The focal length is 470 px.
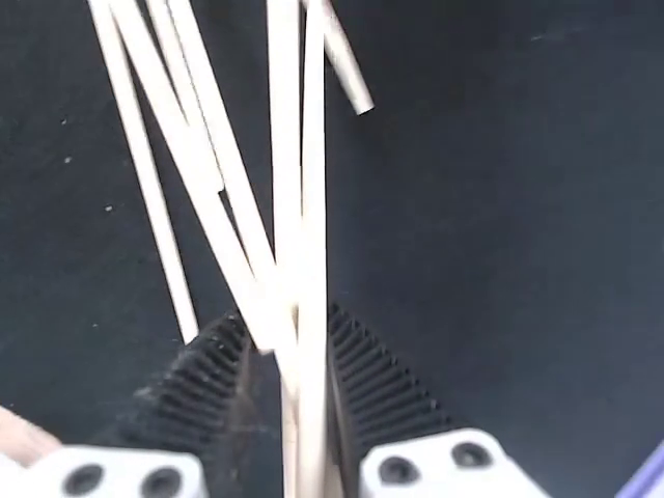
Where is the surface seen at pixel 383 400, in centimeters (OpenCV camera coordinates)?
(0.7, 3.0, 9.4)

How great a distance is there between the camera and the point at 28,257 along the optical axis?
0.582ft

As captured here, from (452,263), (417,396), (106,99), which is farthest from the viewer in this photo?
(452,263)

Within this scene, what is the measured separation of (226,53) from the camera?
0.178 m

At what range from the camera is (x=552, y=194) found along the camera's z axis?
0.230 m

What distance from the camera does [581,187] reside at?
0.233 metres

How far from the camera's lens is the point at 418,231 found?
0.709ft

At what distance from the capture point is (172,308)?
0.197 metres

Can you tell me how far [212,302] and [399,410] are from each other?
12.9 cm

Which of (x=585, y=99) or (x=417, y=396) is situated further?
(x=585, y=99)

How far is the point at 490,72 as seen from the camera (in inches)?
8.12

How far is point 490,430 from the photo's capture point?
25.6 centimetres

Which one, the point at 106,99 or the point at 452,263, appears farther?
the point at 452,263

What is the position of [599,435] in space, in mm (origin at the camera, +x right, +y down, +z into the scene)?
(150, 110, 278)

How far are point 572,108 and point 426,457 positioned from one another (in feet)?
0.653

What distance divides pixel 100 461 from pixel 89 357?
0.453ft

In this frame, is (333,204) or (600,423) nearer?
(333,204)

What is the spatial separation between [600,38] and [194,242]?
20.4 cm

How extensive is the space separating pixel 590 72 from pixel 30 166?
0.240 meters

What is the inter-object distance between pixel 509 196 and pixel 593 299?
0.265ft

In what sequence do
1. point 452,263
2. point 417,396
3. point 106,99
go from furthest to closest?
point 452,263
point 106,99
point 417,396

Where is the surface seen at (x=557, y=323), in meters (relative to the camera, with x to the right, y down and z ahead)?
(0.112, 0.039, 0.249)

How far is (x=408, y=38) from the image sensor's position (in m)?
0.193
